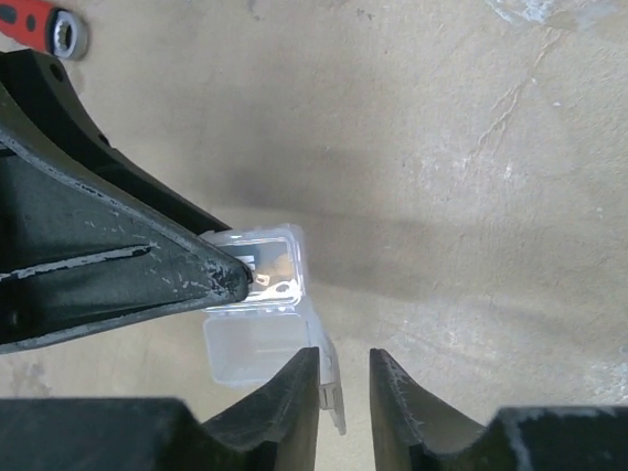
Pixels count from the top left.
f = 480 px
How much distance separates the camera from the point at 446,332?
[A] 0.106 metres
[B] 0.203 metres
B
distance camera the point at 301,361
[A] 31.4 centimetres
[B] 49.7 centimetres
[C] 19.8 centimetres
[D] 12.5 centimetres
D
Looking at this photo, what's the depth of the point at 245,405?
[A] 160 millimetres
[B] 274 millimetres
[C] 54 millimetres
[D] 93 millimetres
D
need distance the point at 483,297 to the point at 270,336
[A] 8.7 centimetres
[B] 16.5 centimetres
A
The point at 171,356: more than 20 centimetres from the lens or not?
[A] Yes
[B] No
A
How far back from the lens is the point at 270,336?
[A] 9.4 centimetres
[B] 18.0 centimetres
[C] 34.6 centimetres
B
